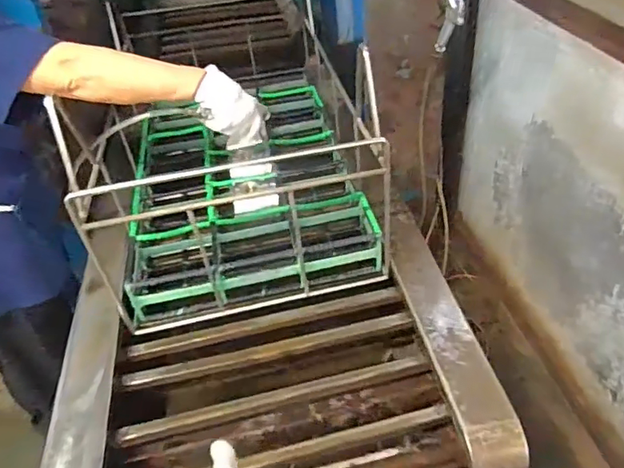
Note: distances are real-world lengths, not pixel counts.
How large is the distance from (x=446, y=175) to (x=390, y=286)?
1101 mm

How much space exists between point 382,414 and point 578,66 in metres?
0.91

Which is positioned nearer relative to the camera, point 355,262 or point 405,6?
point 355,262

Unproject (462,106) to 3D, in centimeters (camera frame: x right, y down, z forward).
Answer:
(54.5, -45.9, 181.3)

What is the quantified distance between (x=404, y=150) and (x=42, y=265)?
38.05 inches

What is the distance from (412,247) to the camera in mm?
1018

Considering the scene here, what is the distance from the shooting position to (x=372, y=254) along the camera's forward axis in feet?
3.33

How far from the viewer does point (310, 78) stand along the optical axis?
1.65 m

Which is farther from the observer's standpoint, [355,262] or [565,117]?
[565,117]

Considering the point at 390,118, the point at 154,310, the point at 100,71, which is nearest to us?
the point at 100,71

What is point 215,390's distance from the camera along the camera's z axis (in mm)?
1086

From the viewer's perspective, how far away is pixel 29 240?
99.0 cm

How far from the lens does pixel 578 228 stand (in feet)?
4.30

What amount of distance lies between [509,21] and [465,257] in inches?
35.46

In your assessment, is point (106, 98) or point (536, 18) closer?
point (106, 98)

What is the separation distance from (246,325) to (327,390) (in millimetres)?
207

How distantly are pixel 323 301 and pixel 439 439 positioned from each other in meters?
0.32

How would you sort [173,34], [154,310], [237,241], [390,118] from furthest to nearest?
[173,34], [390,118], [237,241], [154,310]

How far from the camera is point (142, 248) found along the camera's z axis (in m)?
1.08

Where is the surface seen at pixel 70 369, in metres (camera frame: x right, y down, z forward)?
(-0.404, 0.226, 0.902)

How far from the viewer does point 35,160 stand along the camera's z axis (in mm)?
963

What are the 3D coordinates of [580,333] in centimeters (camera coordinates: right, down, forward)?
(73.7, 27.2, 139.4)

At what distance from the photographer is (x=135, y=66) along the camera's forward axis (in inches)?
33.72
